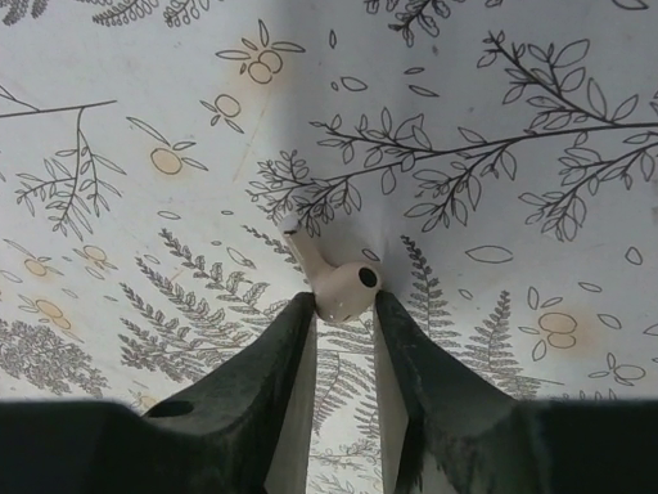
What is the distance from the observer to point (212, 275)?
0.552 feet

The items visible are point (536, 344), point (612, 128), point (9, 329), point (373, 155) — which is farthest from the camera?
point (9, 329)

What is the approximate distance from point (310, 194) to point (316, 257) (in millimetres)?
19

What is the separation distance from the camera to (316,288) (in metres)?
0.146

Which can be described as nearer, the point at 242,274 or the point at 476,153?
the point at 476,153

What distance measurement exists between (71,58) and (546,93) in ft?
0.346

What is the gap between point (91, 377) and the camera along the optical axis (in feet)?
0.807

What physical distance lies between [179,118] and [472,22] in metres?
0.071

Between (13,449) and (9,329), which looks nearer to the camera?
(13,449)

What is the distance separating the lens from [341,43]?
106 millimetres

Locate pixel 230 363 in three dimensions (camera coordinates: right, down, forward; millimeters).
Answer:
(-17, 20, 96)

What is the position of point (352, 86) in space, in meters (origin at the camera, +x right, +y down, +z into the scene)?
(0.005, -0.032, 0.111)

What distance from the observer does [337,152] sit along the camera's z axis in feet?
0.404

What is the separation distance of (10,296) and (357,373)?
140 millimetres

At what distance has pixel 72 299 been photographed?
205mm

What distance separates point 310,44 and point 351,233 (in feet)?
0.158

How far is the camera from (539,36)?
3.67 inches

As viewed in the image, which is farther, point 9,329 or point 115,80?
point 9,329

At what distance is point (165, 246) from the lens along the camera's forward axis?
0.166 m

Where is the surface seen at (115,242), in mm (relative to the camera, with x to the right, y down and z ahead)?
(-65, -1, 173)

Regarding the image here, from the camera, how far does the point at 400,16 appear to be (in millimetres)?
99

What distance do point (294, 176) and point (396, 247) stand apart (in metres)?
0.030

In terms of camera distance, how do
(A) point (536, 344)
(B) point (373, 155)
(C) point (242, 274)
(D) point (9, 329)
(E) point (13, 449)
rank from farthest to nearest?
(D) point (9, 329) → (C) point (242, 274) → (A) point (536, 344) → (B) point (373, 155) → (E) point (13, 449)
